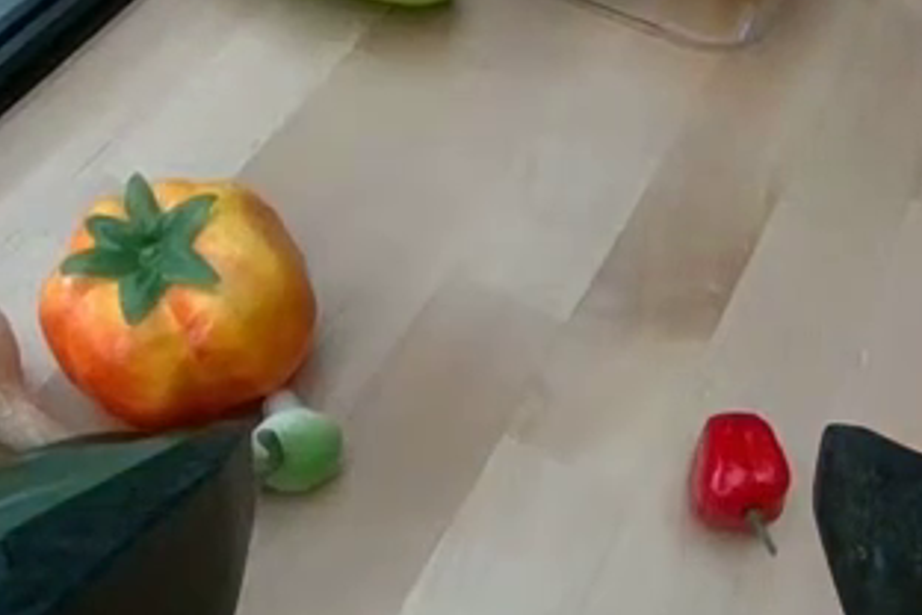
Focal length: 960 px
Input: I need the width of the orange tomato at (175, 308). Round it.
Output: 3 in.
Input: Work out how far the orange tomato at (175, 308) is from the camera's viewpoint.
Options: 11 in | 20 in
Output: 11 in
